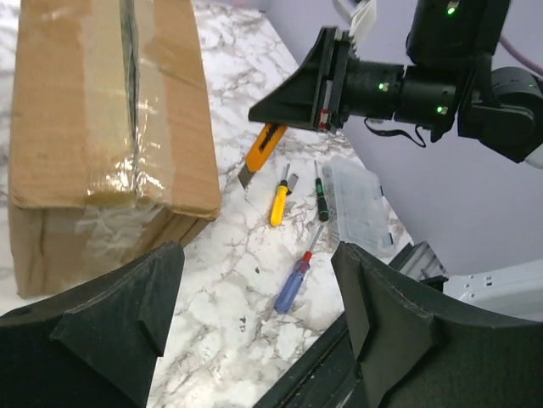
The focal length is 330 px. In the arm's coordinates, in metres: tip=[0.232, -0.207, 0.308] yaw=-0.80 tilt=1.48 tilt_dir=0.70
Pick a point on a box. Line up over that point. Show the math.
Box: pixel (114, 178)
Going straight down, the gripper lands at: (116, 353)
Gap right in the picture ≈ -0.062 m
Gap up in the picture ≈ 0.071 m
Picture right, in the arm's axes = (cos(yaw), sin(yaw)) = (cos(-0.80), sin(-0.80)) = (0.697, -0.717)
Picture up, in the arm's axes = (-sin(yaw), cos(yaw)) = (0.717, 0.697)
Move = gap right × picture right + gap up × picture up = -0.062 × (0.697, -0.717) + 0.071 × (0.717, 0.697) = (0.008, 0.094) m
New position = tip + move = (0.232, -0.207) + (0.008, 0.094) = (0.240, -0.113) m
Length of the move = √(0.008² + 0.094²) = 0.094 m
Already lined up (within 0.02 m)? 0.094 ≥ 0.02, so no
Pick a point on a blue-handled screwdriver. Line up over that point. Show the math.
Blue-handled screwdriver: pixel (285, 299)
Going straight down, the gripper lands at: (116, 353)
Gap right in the picture ≈ 0.216 m
Gap up in the picture ≈ 0.094 m
Picture right, in the arm's axes = (cos(yaw), sin(yaw)) = (cos(-0.80), sin(-0.80)) = (0.697, -0.717)
Picture up, in the arm's axes = (-sin(yaw), cos(yaw)) = (0.717, 0.697)
Move = gap right × picture right + gap up × picture up = 0.216 × (0.697, -0.717) + 0.094 × (0.717, 0.697) = (0.218, -0.089) m
New position = tip + move = (0.232, -0.207) + (0.218, -0.089) = (0.450, -0.296) m
Length of the move = √(0.218² + (-0.089)²) = 0.235 m
Already lined up (within 0.02 m)? 0.235 ≥ 0.02, so no
